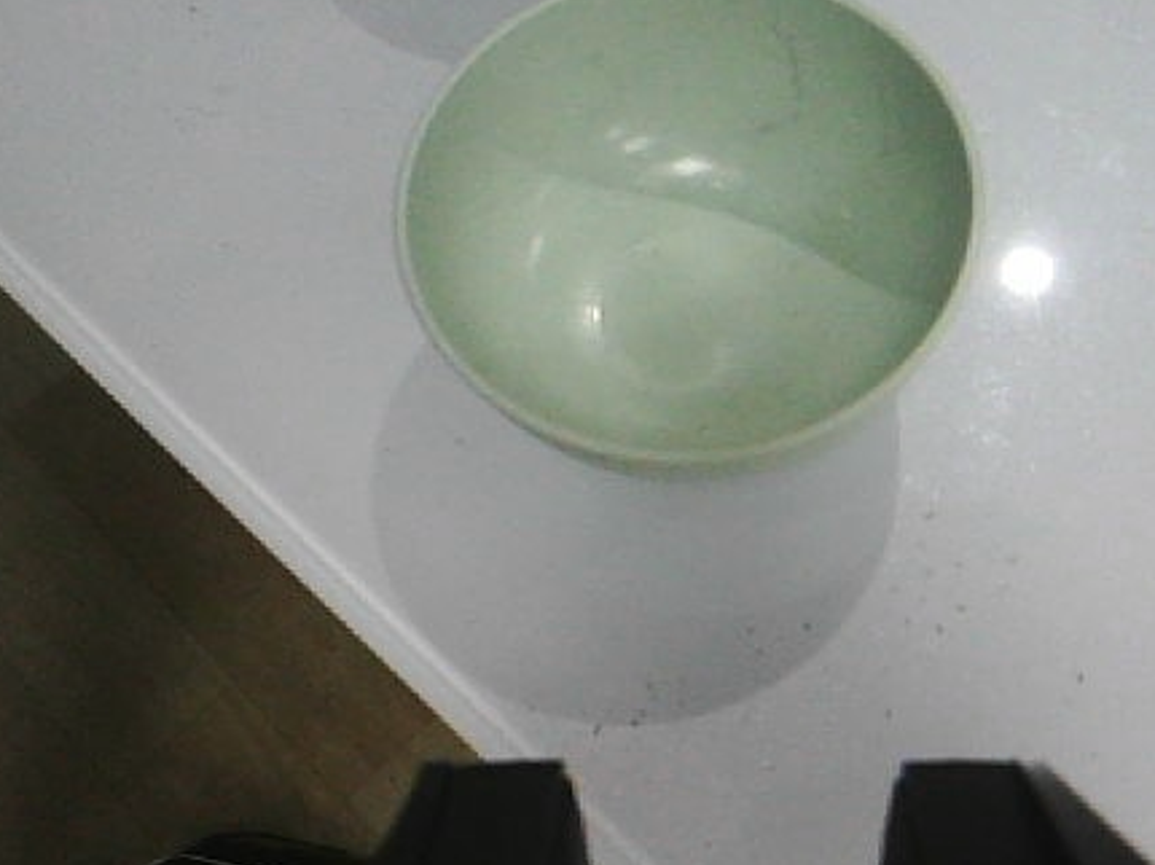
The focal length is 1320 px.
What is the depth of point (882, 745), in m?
0.322
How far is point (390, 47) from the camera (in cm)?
40.2
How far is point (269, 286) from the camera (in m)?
0.373
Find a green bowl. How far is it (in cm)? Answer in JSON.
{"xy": [691, 186], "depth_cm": 36.5}
